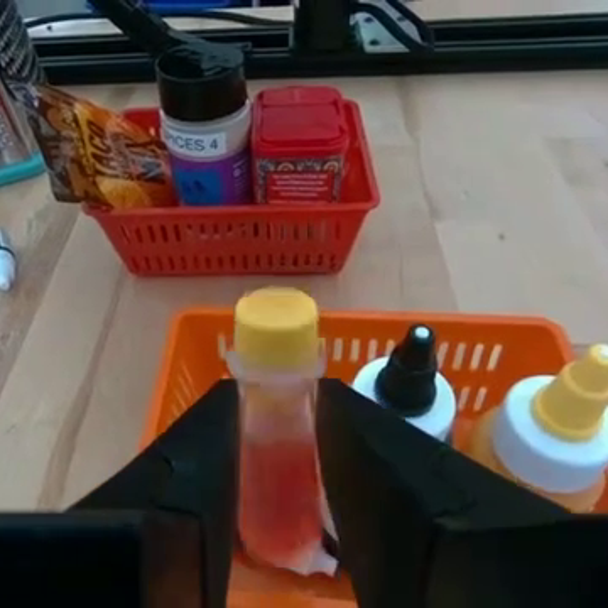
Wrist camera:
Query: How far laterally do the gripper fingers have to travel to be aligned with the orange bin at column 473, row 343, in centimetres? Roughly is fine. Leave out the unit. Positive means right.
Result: 9
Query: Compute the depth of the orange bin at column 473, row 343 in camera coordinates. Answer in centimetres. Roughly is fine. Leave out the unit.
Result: 22
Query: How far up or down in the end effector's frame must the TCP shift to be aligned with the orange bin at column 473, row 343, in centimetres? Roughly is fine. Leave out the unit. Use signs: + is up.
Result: -3
